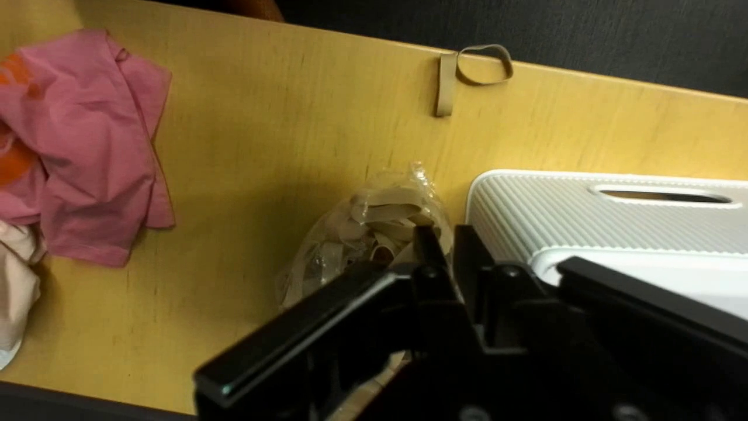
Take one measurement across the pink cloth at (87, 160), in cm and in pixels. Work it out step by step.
Real span ≈ 22.2 cm
Edge pixels: (87, 30), (87, 259)
Span in the image = 259 - 30 = 229 px
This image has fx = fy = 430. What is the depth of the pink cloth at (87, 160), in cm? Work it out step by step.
Distance from the camera = focal length · real span / span in the image = 430 · 22.2 / 229 = 41.7 cm
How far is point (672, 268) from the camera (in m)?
0.254
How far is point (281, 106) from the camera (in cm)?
39.1
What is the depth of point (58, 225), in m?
0.418
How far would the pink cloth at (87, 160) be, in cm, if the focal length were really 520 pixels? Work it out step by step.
Distance from the camera = focal length · real span / span in the image = 520 · 22.2 / 229 = 50.4 cm
